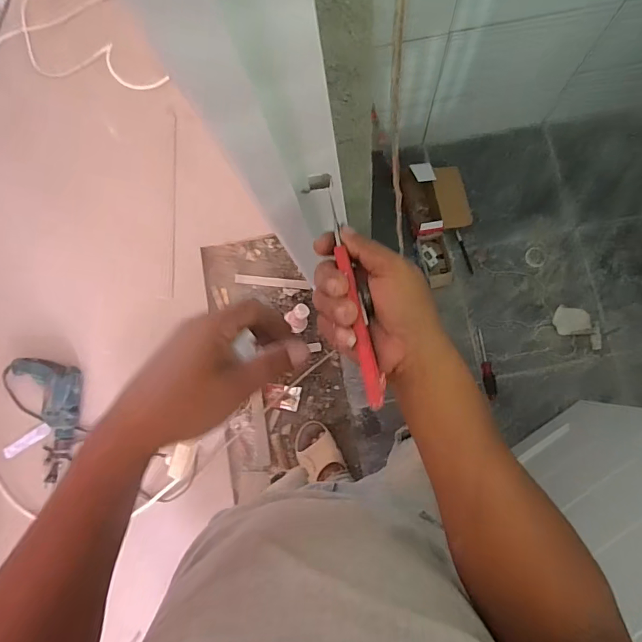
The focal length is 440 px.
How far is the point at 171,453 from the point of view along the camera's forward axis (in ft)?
4.047

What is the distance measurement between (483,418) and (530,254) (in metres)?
1.117

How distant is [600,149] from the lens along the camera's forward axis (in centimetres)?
128.0

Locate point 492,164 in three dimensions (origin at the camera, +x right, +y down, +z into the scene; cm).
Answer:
(51.9, -47.3, 124.5)

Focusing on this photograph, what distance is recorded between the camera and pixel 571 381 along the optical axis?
1.229 meters

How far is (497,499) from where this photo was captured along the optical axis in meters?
0.314

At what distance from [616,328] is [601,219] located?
1.097 feet

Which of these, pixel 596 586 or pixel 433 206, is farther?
pixel 433 206

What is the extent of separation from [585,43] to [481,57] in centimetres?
26.1

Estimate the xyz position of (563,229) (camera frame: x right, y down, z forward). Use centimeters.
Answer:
(75.3, -28.4, 127.6)

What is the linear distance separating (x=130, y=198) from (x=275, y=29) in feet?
4.459

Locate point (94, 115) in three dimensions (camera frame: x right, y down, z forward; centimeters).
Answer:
(-71.3, -65.6, 142.8)

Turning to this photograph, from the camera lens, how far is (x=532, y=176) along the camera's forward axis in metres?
1.277

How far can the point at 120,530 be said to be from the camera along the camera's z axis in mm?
329

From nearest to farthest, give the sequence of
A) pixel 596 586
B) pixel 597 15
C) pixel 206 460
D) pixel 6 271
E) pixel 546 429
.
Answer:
pixel 596 586
pixel 597 15
pixel 546 429
pixel 206 460
pixel 6 271

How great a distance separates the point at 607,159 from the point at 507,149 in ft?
1.162

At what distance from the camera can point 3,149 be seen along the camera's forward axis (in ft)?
4.843

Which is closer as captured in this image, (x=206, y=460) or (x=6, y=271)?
(x=206, y=460)

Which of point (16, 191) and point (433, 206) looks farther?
point (16, 191)

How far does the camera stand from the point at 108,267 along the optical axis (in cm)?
140.1

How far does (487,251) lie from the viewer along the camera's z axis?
1.272 m

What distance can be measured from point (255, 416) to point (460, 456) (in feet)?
3.364

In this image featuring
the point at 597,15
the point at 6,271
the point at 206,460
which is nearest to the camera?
the point at 597,15
